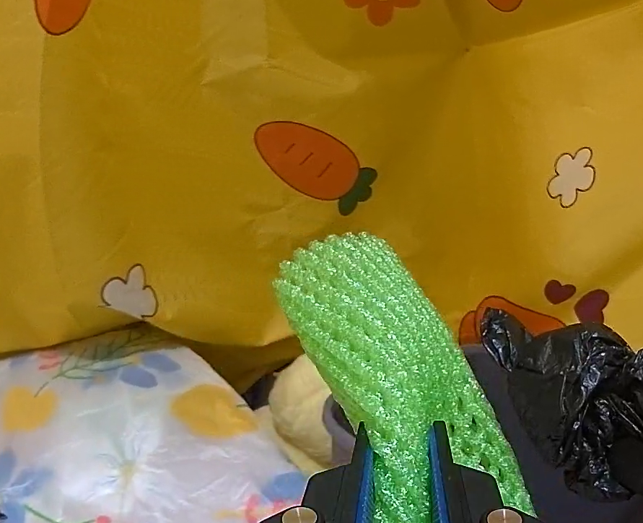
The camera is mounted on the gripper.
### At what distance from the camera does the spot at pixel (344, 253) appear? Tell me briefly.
About 14.7 cm.

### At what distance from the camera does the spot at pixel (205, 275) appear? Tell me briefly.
About 47.6 cm.

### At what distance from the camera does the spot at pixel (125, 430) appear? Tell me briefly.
About 32.6 cm.

